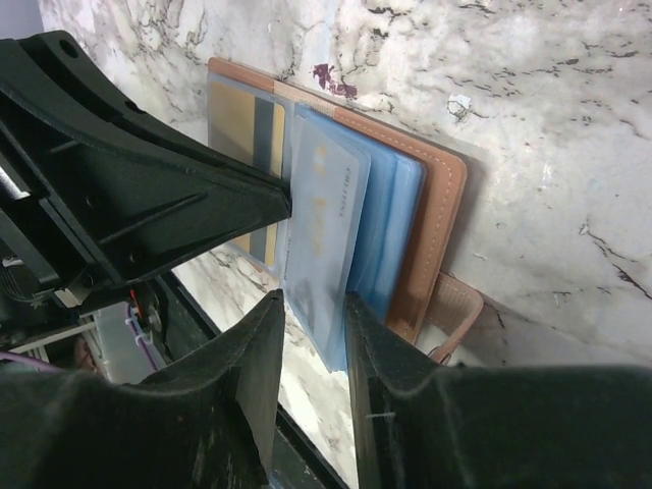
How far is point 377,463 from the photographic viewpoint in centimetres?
6.1

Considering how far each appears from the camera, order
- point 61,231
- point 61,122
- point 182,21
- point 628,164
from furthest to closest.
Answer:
point 182,21
point 61,231
point 61,122
point 628,164

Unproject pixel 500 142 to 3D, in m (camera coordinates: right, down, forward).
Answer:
(0.048, -0.030, 0.112)

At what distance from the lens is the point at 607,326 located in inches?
4.10

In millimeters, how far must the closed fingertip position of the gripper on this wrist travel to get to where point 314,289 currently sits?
23

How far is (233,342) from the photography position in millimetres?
95

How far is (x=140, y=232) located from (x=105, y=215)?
0.049ft

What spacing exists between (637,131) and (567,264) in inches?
1.42

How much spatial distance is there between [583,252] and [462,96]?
2.16 inches

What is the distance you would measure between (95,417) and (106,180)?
141 mm

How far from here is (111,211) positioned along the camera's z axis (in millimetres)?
161

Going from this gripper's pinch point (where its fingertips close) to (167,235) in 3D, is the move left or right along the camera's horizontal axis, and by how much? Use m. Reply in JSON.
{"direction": "left", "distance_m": 0.064}

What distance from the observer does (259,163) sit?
0.636 feet

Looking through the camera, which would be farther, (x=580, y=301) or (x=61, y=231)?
(x=61, y=231)

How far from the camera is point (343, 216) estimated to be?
14.2 centimetres

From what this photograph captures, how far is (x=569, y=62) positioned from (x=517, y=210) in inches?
1.54

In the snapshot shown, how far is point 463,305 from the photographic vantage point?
0.446 ft

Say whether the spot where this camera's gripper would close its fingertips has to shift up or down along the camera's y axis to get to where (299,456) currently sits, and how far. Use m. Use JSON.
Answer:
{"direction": "down", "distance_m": 0.125}

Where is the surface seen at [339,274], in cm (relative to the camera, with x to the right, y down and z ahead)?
(0.4, 1.0, 15.1)

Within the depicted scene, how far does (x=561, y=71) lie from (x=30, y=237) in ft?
0.61

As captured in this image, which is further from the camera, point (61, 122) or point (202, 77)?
point (202, 77)

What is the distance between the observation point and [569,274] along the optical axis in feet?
0.35

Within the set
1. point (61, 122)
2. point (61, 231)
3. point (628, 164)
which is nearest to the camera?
point (628, 164)

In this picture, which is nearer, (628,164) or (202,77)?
(628,164)

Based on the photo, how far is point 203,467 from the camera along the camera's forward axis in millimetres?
61

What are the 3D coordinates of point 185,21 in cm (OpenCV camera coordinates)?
(-8.1, -12.7, 22.3)

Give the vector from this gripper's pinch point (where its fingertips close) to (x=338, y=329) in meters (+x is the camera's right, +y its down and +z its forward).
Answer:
(0.010, 0.014, 0.013)
